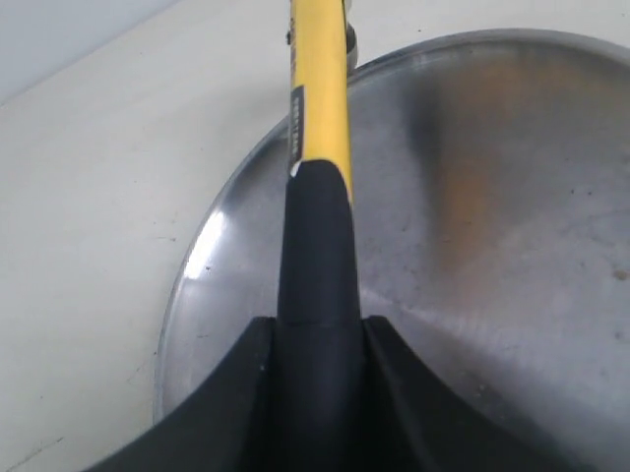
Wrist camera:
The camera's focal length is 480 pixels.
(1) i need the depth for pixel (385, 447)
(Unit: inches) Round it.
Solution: ~3 inches
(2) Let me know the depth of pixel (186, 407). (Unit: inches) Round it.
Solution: ~3 inches
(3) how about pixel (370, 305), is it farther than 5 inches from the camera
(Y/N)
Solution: Y
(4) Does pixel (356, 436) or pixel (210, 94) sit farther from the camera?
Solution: pixel (210, 94)
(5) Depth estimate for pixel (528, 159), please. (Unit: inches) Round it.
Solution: ~6 inches
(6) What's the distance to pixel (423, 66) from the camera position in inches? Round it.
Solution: ~7 inches
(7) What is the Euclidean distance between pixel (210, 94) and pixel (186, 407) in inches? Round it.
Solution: ~10 inches
